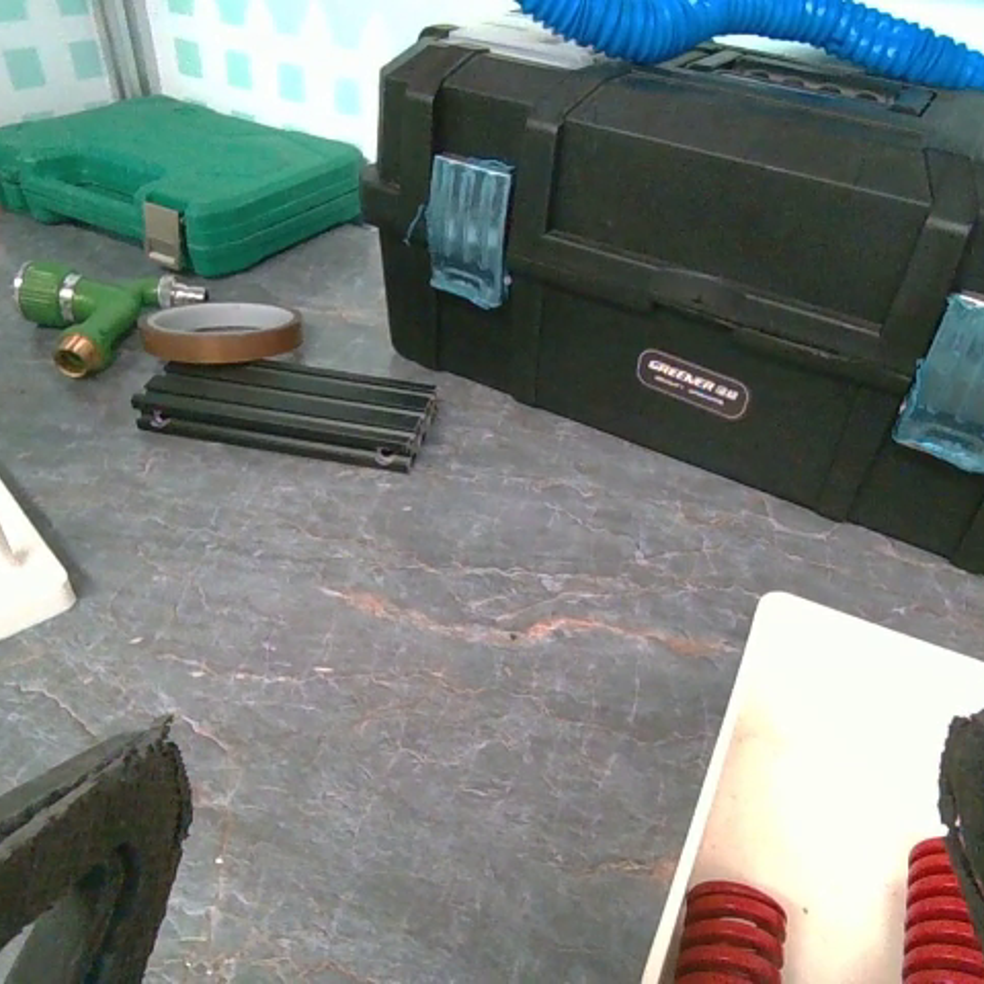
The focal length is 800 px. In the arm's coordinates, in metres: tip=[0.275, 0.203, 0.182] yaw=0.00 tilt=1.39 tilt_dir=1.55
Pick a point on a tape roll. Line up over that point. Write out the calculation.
Tape roll: at (249, 337)
Spot straight below the gripper: below the picture
Error right in the picture ~ -0.155 m
Error up in the picture ~ 0.347 m
Picture right, in the arm's axes = (cos(yaw), sin(yaw)) = (cos(0.00), sin(0.00)) = (1.000, 0.000)
Picture up, in the arm's axes = (-sin(yaw), cos(yaw)) = (0.000, 1.000)
Move = error right * picture right + error up * picture up = -0.155 * (1.000, 0.000) + 0.347 * (0.000, 1.000) = (-0.155, 0.347) m
New position = tip + move = (0.275, 0.203) + (-0.155, 0.347) = (0.120, 0.550) m
Length of the move = sqrt((-0.155)**2 + 0.347**2) = 0.380 m
Lined up already (within 0.02 m)? 0.380 >= 0.02, so no
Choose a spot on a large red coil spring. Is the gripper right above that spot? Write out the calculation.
Large red coil spring: at (732, 941)
Spot straight below the gripper: below the picture
Error right in the picture ~ 0.067 m
Error up in the picture ~ 0.042 m
Picture right, in the arm's axes = (cos(yaw), sin(yaw)) = (cos(0.00), sin(0.00)) = (1.000, 0.000)
Picture up, in the arm's axes = (-sin(yaw), cos(yaw)) = (0.000, 1.000)
Move = error right * picture right + error up * picture up = 0.067 * (1.000, 0.000) + 0.042 * (0.000, 1.000) = (0.067, 0.042) m
New position = tip + move = (0.275, 0.203) + (0.067, 0.042) = (0.342, 0.245) m
Length of the move = sqrt(0.067**2 + 0.042**2) = 0.079 m
Lined up (within 0.02 m)? 0.079 >= 0.02, so no
